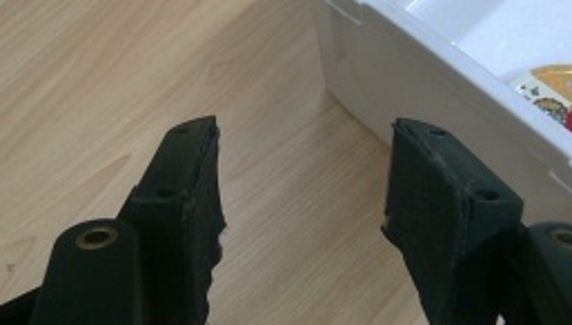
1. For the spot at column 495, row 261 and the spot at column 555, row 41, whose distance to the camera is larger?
spot at column 555, row 41
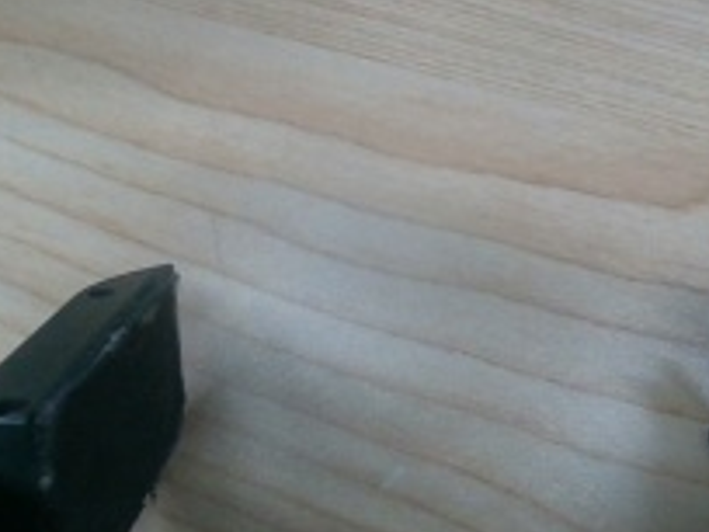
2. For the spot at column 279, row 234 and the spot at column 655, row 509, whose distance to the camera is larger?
spot at column 279, row 234
